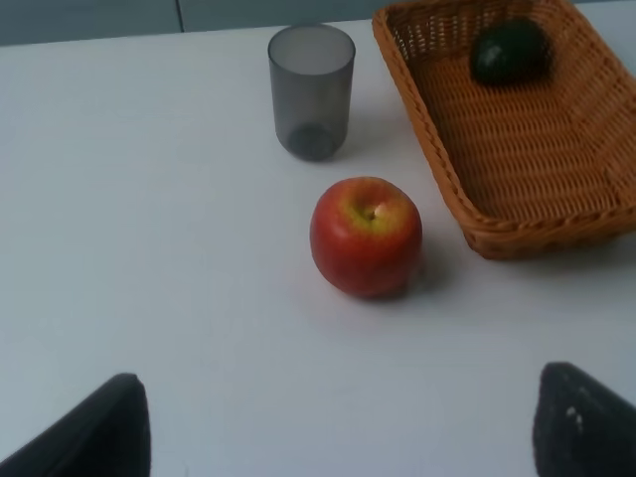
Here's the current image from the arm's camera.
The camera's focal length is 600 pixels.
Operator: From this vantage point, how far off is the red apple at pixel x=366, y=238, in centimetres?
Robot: 38.3 cm.
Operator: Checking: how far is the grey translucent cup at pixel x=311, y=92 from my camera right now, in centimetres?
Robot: 45.2 cm.
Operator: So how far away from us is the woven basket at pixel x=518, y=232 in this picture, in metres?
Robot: 0.391 m.
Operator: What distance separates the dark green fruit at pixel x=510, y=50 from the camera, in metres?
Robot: 0.542 m.
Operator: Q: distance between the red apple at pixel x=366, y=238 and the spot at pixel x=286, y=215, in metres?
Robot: 0.112 m.
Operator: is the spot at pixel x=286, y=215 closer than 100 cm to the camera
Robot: Yes.
